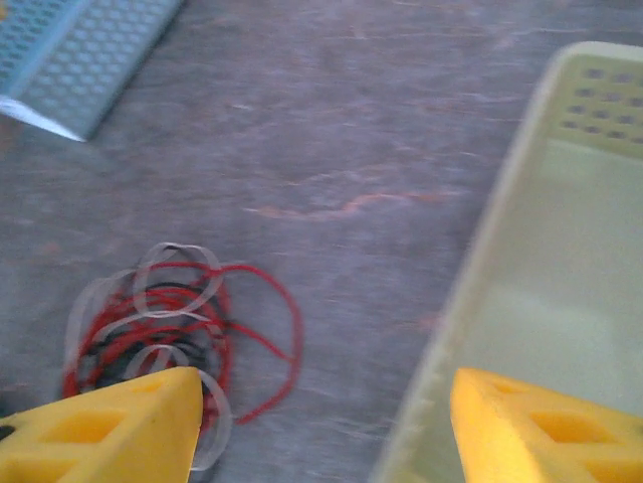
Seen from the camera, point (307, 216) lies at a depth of 33.7 cm.
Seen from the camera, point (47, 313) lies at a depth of 37.1 cm.
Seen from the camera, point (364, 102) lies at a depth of 36.5 cm.
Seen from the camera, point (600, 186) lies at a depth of 28.1 cm.
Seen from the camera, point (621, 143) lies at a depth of 27.7 cm.
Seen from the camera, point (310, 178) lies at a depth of 35.0 cm.
